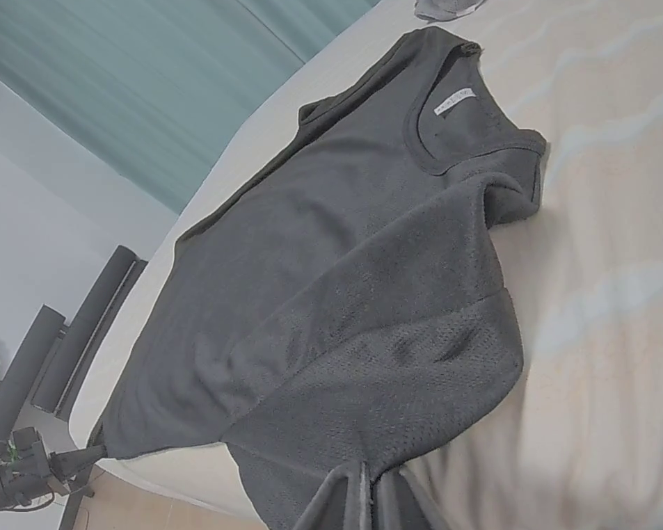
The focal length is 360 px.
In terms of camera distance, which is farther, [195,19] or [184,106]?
[184,106]

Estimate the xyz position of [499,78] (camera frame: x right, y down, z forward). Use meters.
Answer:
(0.117, -0.134, 0.222)

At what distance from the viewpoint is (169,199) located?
263.7cm

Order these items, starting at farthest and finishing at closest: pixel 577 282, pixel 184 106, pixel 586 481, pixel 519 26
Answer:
pixel 184 106 > pixel 519 26 > pixel 577 282 > pixel 586 481

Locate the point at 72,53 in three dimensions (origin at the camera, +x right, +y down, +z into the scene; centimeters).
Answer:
(-160.1, -129.1, 175.9)

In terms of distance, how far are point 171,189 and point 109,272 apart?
748mm

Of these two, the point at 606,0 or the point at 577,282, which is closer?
the point at 577,282

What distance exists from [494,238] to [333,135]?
285mm

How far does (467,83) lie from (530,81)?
56 millimetres

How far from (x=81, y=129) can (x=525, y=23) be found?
9.343 ft

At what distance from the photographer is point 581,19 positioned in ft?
0.621

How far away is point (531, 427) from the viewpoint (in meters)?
0.098

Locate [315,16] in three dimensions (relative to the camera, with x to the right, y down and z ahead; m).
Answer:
(-0.090, -1.143, 1.473)

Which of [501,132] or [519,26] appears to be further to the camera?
[519,26]

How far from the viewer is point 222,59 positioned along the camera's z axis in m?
1.714

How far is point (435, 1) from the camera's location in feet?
1.230

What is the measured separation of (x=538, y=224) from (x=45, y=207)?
111.66 inches

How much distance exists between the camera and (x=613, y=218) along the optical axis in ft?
0.359

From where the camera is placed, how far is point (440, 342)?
121 mm

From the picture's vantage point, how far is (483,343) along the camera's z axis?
0.110 m

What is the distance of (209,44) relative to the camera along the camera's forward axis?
1654 mm

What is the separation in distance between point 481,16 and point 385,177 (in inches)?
9.90

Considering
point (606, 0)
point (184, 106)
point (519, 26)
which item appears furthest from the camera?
point (184, 106)
